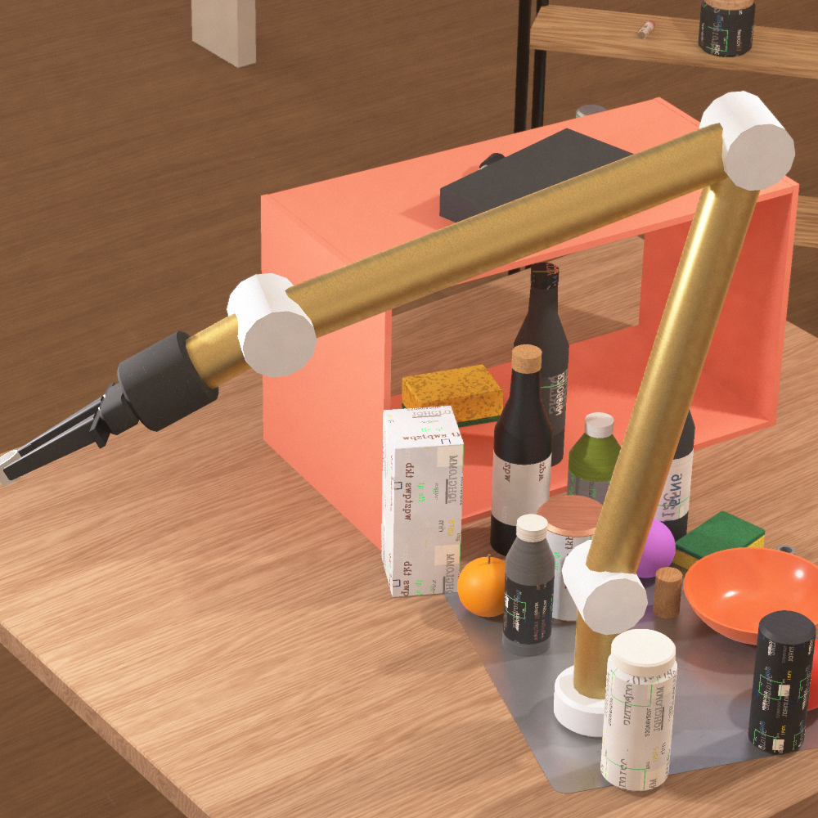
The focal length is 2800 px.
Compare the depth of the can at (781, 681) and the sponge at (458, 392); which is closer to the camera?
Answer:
the can
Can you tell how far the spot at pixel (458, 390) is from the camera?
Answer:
It's about 10.2 ft away.
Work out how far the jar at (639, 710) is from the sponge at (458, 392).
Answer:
About 2.2 ft.
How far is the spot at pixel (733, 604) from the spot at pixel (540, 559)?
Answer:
They're about 0.8 ft apart.
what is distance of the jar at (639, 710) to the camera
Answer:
Close to 8.3 ft.
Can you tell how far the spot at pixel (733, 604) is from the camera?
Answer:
9.3 ft or so.
